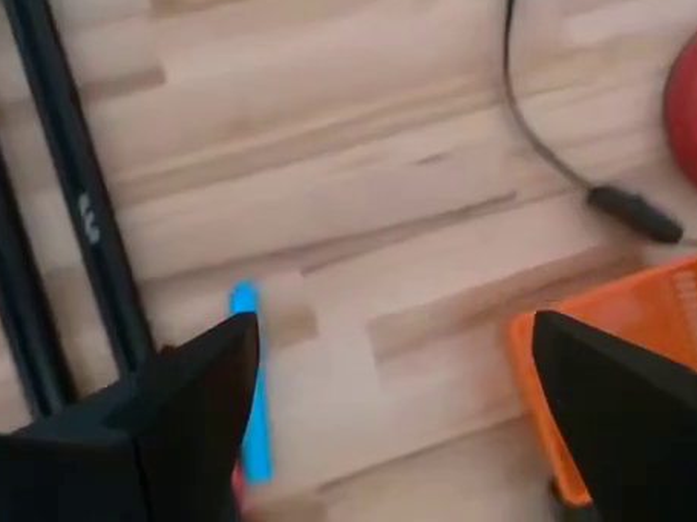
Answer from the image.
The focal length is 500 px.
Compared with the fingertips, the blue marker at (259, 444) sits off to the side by 7.1 cm to the left.
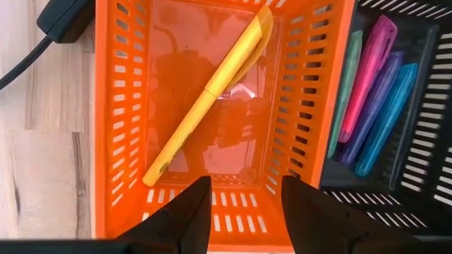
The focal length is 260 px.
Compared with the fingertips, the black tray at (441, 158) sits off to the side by 14.1 cm to the right.
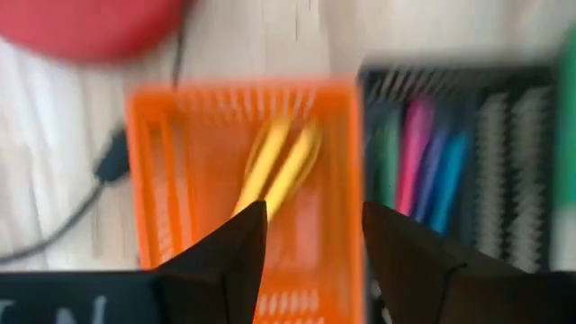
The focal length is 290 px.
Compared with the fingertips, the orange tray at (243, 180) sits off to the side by 4.2 cm to the left.
